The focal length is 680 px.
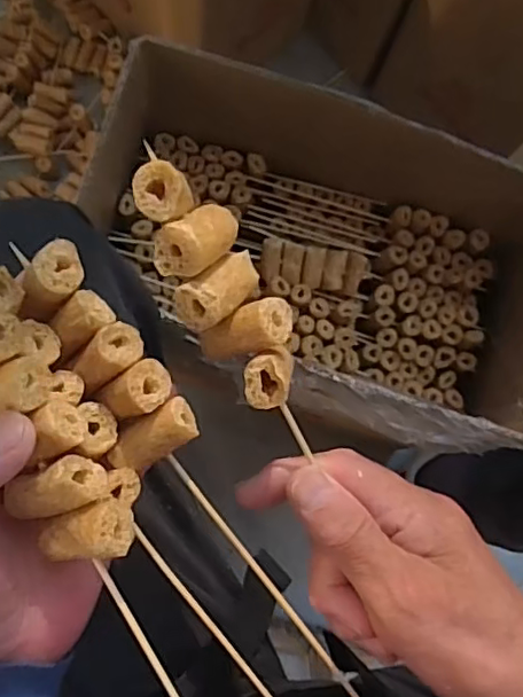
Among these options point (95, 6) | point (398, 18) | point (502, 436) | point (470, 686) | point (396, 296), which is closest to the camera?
point (470, 686)

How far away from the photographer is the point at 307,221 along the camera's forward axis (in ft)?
2.12

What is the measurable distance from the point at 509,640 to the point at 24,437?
189 millimetres

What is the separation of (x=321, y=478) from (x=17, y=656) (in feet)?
0.44

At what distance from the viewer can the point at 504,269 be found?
0.66m

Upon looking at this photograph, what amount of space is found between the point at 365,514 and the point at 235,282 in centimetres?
10.4

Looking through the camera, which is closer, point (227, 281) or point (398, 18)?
point (227, 281)

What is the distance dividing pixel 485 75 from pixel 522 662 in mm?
622

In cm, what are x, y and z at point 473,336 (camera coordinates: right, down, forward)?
(19.1, -1.0, 61.8)

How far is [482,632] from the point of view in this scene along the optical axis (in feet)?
0.80

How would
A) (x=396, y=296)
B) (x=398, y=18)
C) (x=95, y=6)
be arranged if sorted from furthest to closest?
(x=95, y=6) > (x=398, y=18) > (x=396, y=296)

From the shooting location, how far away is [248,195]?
0.62 m

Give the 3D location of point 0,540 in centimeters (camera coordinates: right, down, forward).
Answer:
(-9.5, 7.0, 23.9)

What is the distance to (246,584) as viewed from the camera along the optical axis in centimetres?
41.5

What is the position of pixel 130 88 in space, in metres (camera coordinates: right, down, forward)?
(-0.099, -0.194, 0.519)

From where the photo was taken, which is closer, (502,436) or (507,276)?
(502,436)

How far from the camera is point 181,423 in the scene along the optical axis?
25.2cm

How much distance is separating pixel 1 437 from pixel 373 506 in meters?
0.14

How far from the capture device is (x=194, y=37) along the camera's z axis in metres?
0.71

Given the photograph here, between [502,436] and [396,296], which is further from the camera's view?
[396,296]

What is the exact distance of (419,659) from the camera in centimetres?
24.4

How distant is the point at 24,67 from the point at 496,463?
685mm

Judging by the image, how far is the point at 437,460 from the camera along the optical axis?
0.70 m
